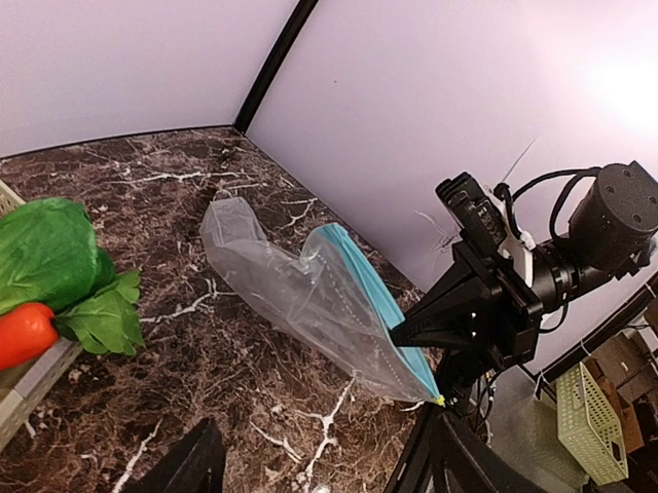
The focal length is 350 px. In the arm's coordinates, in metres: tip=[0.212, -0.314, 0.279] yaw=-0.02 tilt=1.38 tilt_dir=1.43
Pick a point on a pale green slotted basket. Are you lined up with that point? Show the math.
Pale green slotted basket: pixel (26, 384)
Where the gripper would land, going straight down: below the image
Error right in the image ≈ -0.143 m
Error up in the image ≈ 0.044 m
Image right, in the arm's axes = (cos(yaw), sin(yaw)) = (cos(-0.02), sin(-0.02)) = (1.000, -0.020)
Image up, in the arm's axes = (-sin(yaw), cos(yaw)) = (0.020, 1.000)
Move = error right * image right + error up * image up = -0.143 * (1.000, -0.020) + 0.044 * (0.020, 1.000) = (-0.142, 0.047) m
New position = tip + move = (0.212, -0.314) + (-0.142, 0.047) = (0.070, -0.267) m
Distance to move = sqrt((-0.142)^2 + 0.047^2) = 0.150 m
Lined up (within 0.02 m)? 0.150 >= 0.02, so no
